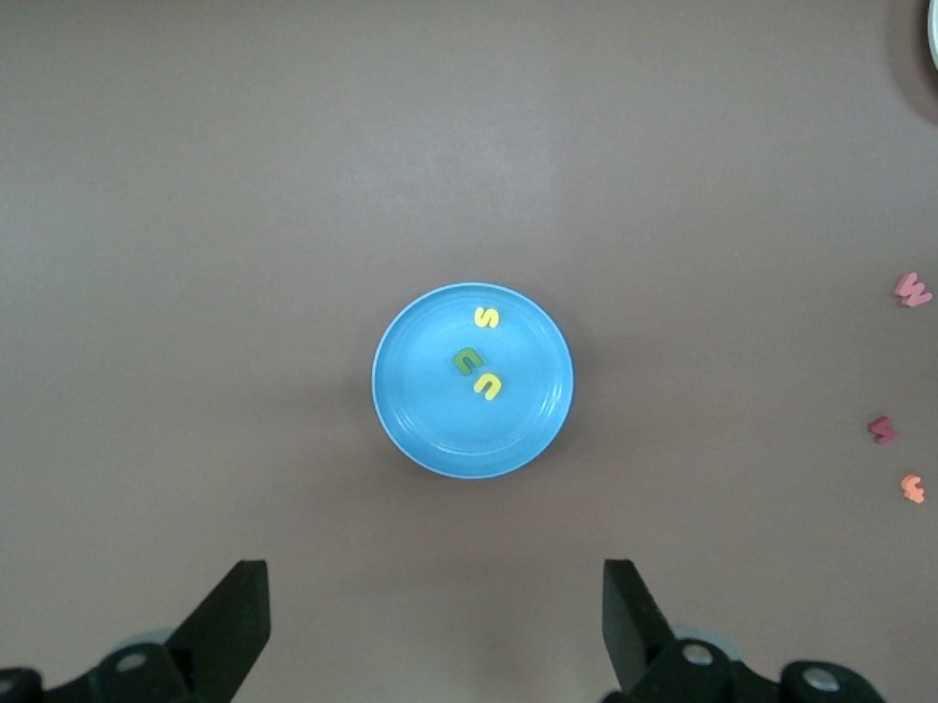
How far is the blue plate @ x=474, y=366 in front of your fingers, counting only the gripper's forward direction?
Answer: 0.412 meters.
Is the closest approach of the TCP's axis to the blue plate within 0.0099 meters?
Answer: No.
